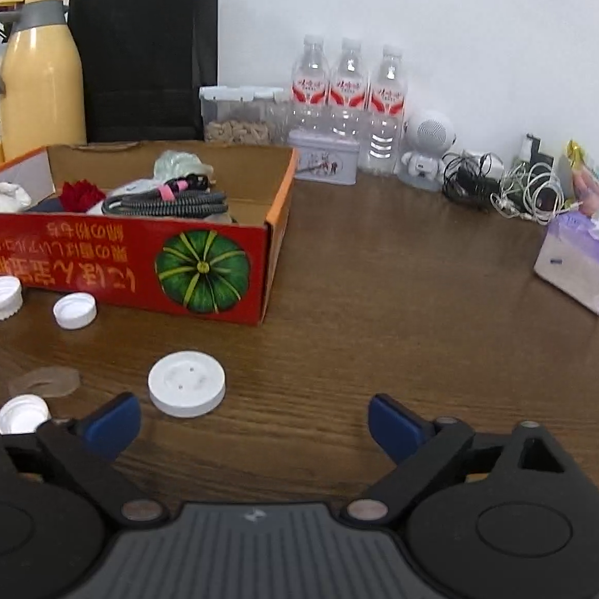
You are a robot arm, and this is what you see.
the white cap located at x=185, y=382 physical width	40 mm.
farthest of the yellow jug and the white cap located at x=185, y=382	The yellow jug.
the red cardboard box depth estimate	230 mm.
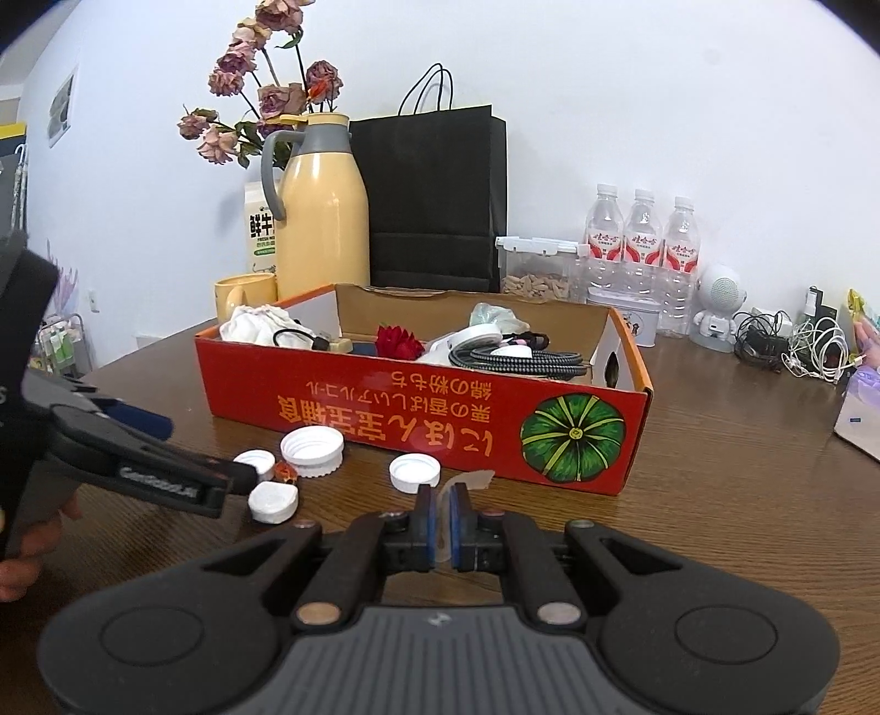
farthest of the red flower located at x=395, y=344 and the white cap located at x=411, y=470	The red flower.
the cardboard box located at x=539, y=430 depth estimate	227 mm.
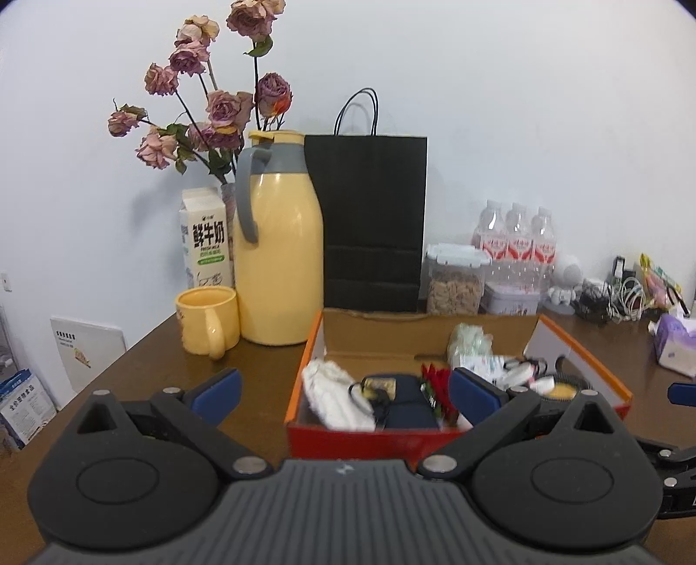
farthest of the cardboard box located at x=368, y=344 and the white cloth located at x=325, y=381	The cardboard box.
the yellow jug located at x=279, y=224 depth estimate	431 mm.
